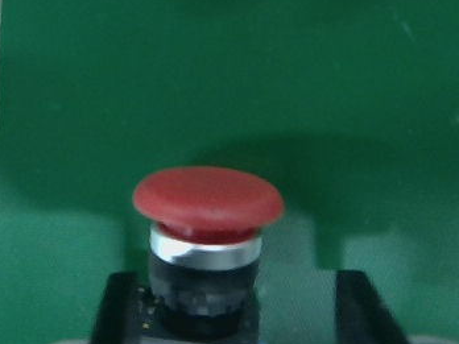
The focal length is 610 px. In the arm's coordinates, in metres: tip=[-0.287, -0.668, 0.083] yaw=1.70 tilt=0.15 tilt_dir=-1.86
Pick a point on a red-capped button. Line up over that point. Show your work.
Red-capped button: at (203, 204)
Going straight down, the gripper lands at: (235, 308)
Offset right in the picture ~ -0.006 m
Offset up in the picture ~ 0.031 m
Picture right, in the arm's axes = (cos(yaw), sin(yaw)) = (cos(1.70), sin(1.70)) = (-0.129, 0.992)
Picture up, in the arm's axes = (-sin(yaw), cos(yaw)) = (-0.992, -0.129)
Move = offset right * picture right + offset up * picture up = -0.006 * (-0.129, 0.992) + 0.031 * (-0.992, -0.129) = (-0.030, -0.010) m
Goal = tip + move = (-0.287, -0.668) + (-0.030, -0.010) = (-0.317, -0.678) m
Length of the move = sqrt((-0.030)**2 + (-0.010)**2) = 0.032 m
Lined up already (within 0.02 m)? 0.032 >= 0.02, so no
